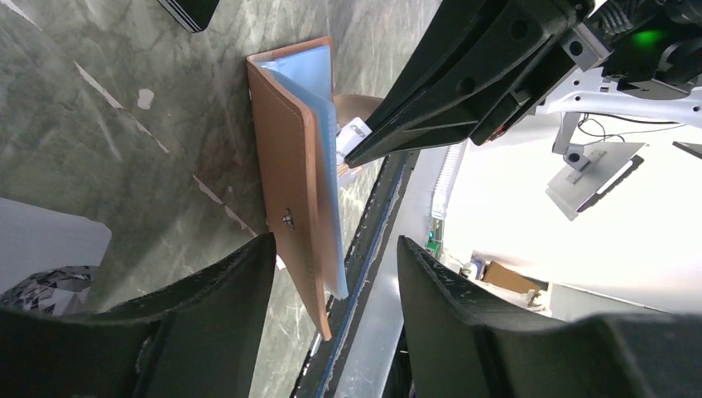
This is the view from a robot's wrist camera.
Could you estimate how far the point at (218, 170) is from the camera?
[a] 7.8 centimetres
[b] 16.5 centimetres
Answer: [b] 16.5 centimetres
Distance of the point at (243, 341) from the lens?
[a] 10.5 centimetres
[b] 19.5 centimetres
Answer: [a] 10.5 centimetres
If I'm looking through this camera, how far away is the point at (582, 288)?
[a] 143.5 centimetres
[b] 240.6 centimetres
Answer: [b] 240.6 centimetres
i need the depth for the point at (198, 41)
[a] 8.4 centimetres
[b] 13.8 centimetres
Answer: [b] 13.8 centimetres
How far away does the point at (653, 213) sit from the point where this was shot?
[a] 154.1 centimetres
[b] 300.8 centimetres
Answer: [a] 154.1 centimetres
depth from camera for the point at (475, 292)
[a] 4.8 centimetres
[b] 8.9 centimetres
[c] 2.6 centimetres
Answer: [b] 8.9 centimetres
